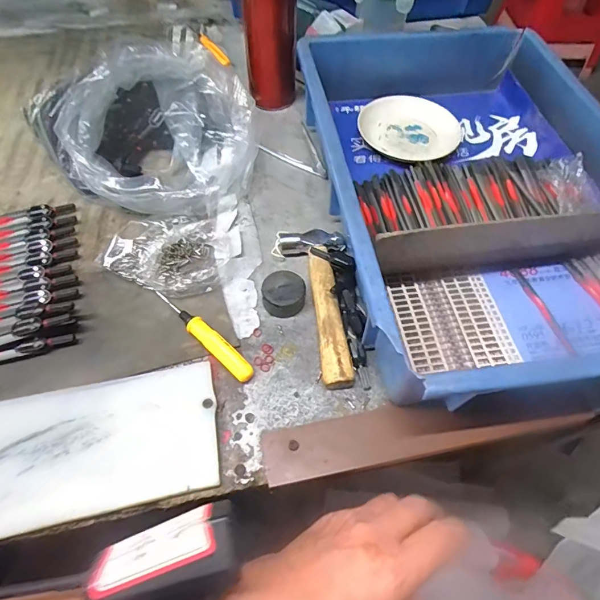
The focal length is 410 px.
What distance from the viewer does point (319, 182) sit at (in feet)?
1.509

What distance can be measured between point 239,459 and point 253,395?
0.161 ft

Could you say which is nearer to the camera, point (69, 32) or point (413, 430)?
point (413, 430)

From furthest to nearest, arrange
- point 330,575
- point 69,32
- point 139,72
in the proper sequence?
point 69,32
point 139,72
point 330,575

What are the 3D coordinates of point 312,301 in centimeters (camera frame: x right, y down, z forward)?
(1.1, 0.2, 36.5)

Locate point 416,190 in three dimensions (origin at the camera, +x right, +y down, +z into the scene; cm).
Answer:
(11.7, -11.0, 41.2)

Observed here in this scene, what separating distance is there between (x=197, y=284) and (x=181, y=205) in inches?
3.63

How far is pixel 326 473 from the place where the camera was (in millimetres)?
293

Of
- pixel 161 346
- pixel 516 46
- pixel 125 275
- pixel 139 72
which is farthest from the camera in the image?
pixel 516 46

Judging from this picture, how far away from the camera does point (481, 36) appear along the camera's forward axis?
1.642ft

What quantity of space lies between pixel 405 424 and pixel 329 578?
0.127 meters

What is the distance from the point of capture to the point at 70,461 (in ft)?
0.946

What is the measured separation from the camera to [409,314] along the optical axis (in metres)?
0.364

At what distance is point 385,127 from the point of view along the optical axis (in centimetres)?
50.2

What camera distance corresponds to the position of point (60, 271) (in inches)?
14.71

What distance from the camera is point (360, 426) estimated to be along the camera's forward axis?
31.3 cm

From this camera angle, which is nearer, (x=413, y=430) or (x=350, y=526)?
(x=350, y=526)

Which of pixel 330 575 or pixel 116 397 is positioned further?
pixel 116 397

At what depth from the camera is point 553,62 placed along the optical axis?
45.5 cm

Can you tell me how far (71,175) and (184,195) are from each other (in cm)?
12.1

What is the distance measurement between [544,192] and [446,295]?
15.9 cm

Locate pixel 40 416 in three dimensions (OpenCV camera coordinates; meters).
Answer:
(-0.193, 0.086, 0.303)

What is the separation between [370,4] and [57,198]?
1.463 feet
